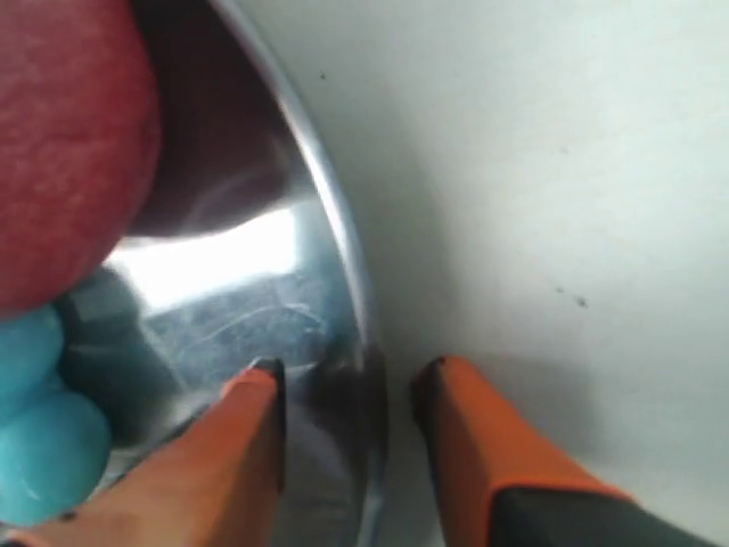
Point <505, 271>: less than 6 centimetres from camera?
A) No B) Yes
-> A)
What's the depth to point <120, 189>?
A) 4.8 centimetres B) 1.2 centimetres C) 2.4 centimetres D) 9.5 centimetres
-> D)
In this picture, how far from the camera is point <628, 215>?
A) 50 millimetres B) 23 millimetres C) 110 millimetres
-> C)
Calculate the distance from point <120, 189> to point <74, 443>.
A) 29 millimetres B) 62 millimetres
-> B)
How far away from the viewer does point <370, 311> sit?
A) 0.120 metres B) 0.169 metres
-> A)
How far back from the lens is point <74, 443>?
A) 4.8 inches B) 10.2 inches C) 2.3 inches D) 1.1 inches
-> A)
